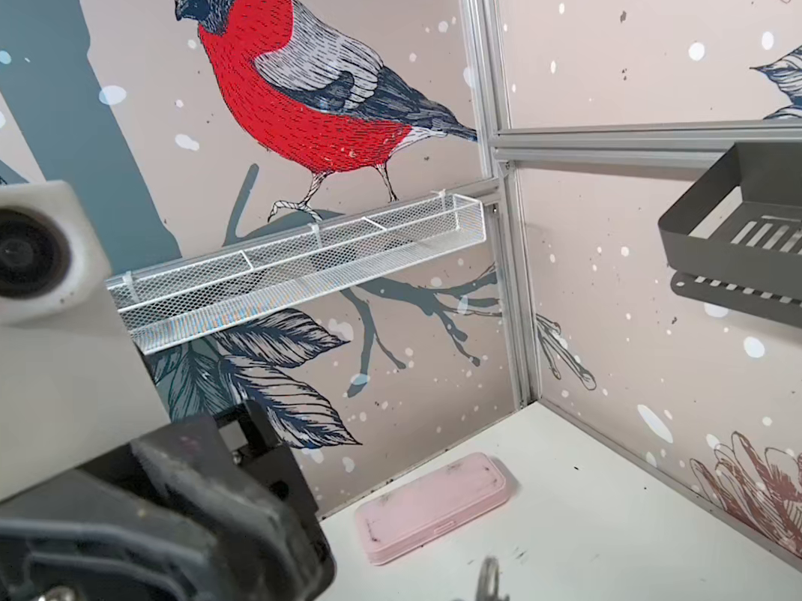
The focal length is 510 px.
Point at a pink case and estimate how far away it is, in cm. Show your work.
Position in the image: (435, 506)
Endpoints: (361, 540), (508, 469)
Apparent span = √((508 - 361)² + (540 - 469)²) = 163 px
Physical span ≈ 21.4 cm
Distance from the camera = focal length × physical span / apparent span = 510 × 21.4 / 163 = 67.0 cm
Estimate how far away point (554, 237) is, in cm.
76.8
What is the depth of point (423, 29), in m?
0.686
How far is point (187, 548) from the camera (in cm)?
9.2
